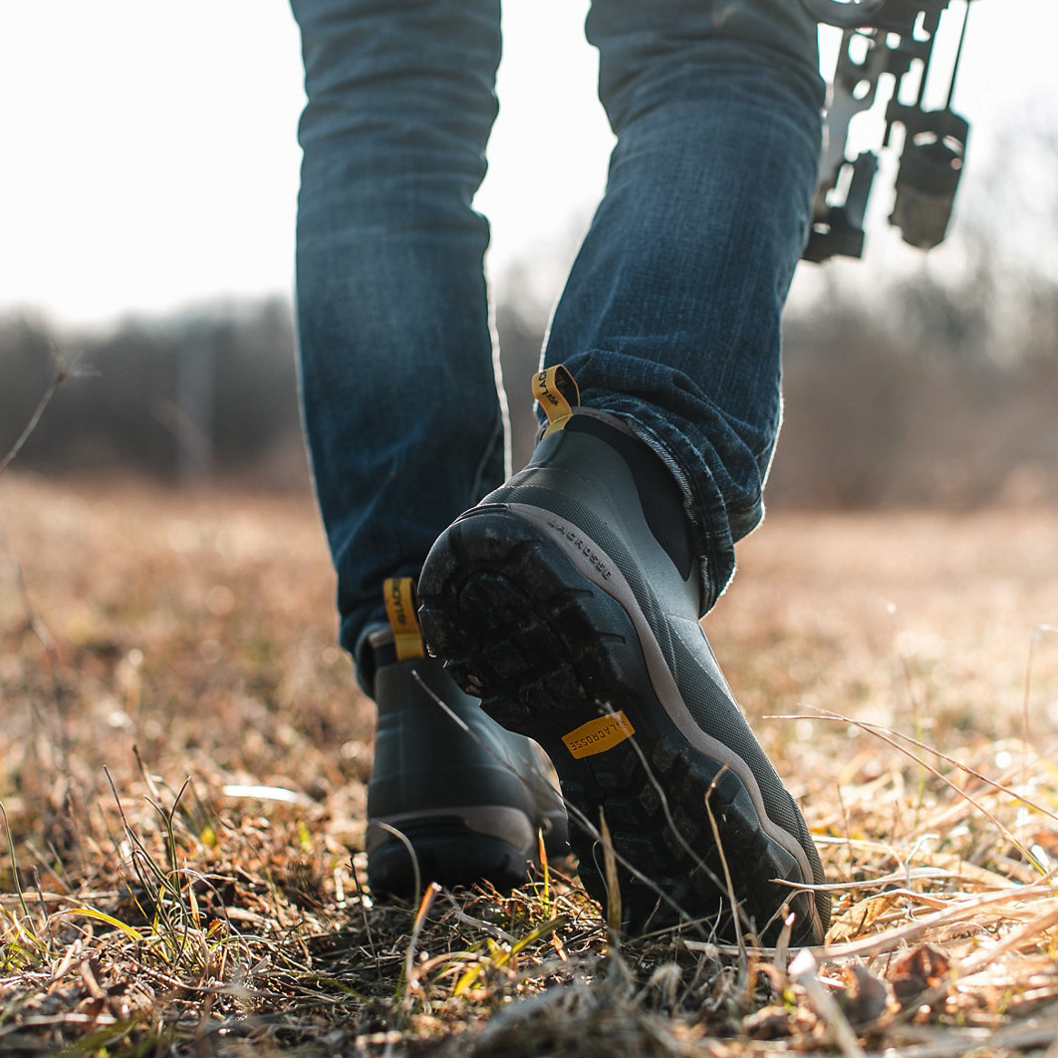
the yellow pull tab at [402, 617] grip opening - 16 millimetres
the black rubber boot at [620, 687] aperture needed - 95 millimetres
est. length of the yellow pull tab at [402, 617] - 48 millimetres
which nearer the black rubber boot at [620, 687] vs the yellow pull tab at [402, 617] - the black rubber boot
